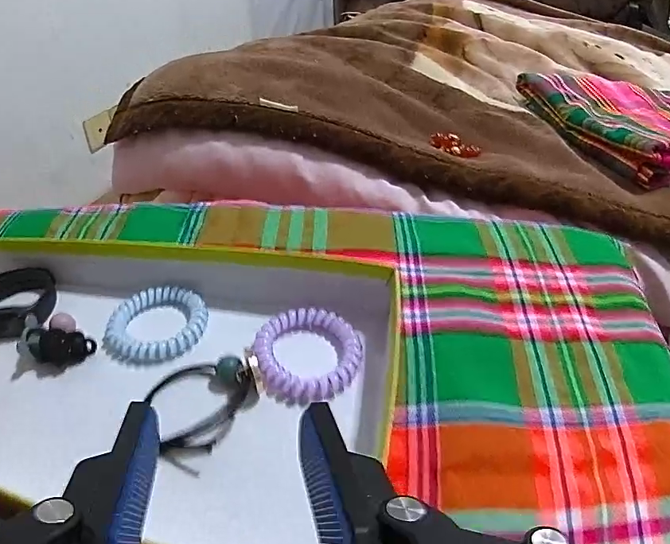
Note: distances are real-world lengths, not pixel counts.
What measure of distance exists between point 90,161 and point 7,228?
914 millimetres

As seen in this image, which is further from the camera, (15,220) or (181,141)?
(181,141)

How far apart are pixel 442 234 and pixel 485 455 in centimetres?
15.7

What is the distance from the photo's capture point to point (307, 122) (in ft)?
1.459

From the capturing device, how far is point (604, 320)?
0.838 ft

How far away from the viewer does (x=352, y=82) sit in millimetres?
522

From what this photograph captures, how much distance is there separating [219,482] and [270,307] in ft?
0.332

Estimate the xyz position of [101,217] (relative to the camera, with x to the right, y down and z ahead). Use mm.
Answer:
(-170, -42, 330)

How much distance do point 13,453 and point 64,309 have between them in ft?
0.330

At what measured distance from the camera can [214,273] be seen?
0.834 feet

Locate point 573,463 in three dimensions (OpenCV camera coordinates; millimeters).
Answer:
(109, 80, 187)

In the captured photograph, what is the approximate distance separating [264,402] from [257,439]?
19 millimetres

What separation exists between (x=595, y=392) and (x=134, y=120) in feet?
1.621

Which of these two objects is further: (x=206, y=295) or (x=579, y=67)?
(x=579, y=67)

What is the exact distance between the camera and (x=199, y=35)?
4.474 ft

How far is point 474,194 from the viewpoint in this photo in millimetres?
424

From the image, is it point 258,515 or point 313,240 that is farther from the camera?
point 313,240

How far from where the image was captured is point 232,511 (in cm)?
17.1

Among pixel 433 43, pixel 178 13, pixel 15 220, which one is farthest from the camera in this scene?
pixel 178 13

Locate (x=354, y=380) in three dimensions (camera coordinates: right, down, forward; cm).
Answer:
(1.0, 4.9, 22.1)

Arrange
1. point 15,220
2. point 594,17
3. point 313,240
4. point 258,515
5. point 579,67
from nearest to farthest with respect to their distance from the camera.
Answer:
point 258,515
point 313,240
point 15,220
point 579,67
point 594,17

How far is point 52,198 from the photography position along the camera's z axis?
1039mm

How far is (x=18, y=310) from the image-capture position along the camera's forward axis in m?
0.231
